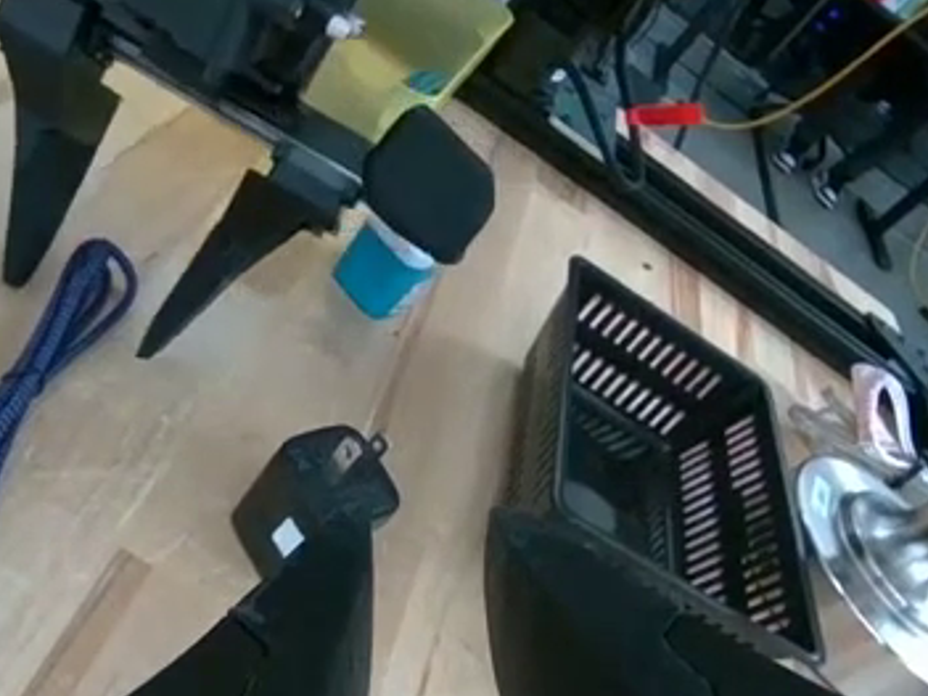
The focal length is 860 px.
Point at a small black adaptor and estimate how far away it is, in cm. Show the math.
Pixel: (323, 490)
Edge pixels: (236, 527), (383, 459)
Apparent size = sqrt((383 - 236)^2 + (527 - 459)^2) = 162 px
Real size ≈ 4.9 cm
Depth = focal length * real size / apparent size = 860 * 4.9 / 162 = 26.0 cm
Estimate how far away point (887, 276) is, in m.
3.50
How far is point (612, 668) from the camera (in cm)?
6.5
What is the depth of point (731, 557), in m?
0.34
